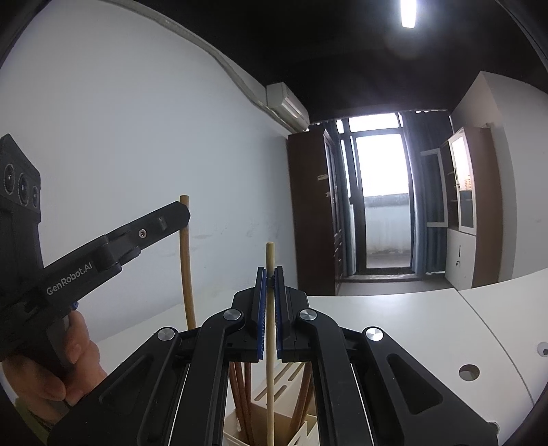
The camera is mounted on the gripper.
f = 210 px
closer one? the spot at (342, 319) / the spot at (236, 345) spot at (236, 345)
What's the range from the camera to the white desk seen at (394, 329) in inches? 17.5
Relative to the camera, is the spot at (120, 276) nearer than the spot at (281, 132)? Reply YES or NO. YES
